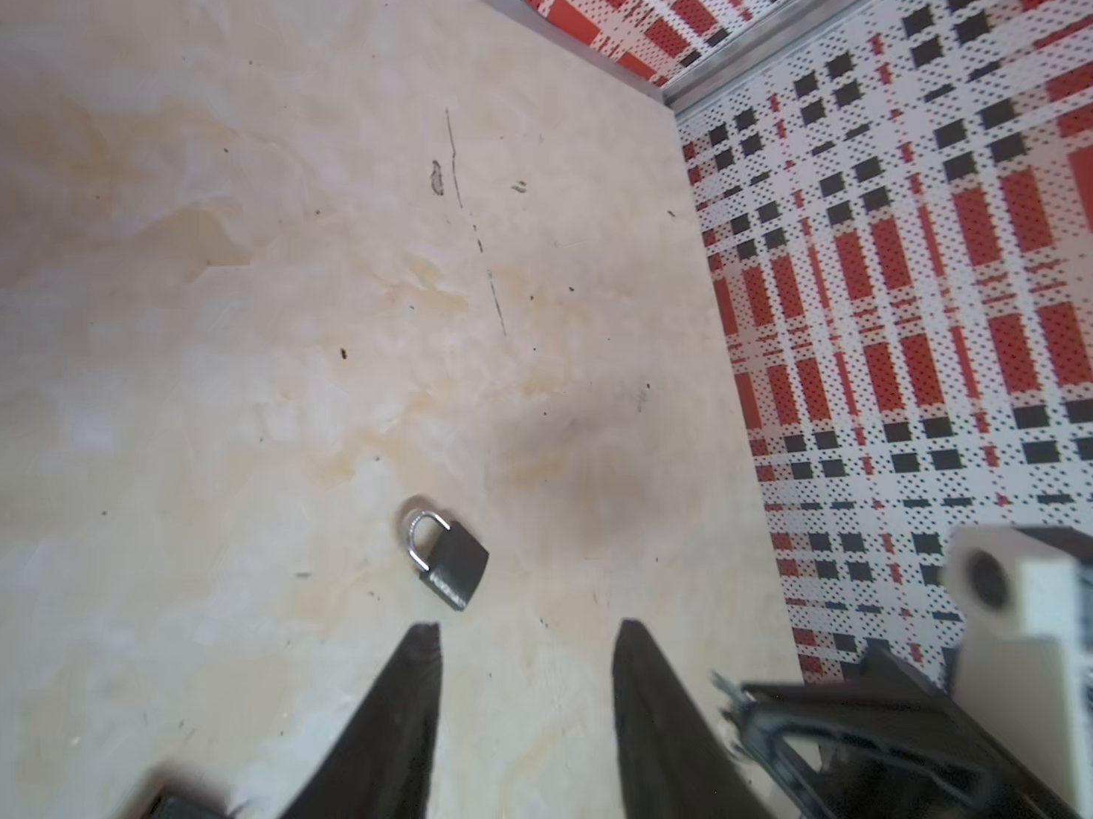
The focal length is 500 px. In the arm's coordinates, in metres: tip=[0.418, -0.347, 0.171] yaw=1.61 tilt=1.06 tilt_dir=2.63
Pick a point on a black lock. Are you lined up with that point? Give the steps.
Black lock: pixel (453, 572)
Where the gripper would land if it went straight down: (253, 617)
Offset right in the image: about 0.090 m
Offset up in the image: about 0.016 m
Image right, in the arm's axes = (cos(yaw), sin(yaw)) = (cos(1.61), sin(1.61)) = (-0.039, 0.999)
Image up, in the arm's axes = (-sin(yaw), cos(yaw)) = (-0.999, -0.039)
Move = offset right * image right + offset up * image up = 0.090 * (-0.039, 0.999) + 0.016 * (-0.999, -0.039) = (-0.019, 0.089) m
Target = tip + move = (0.418, -0.347) + (-0.019, 0.089) = (0.399, -0.258) m
Distance to move = sqrt((-0.019)^2 + 0.089^2) = 0.091 m
Lined up (within 0.02 m)? 0.091 >= 0.02, so no
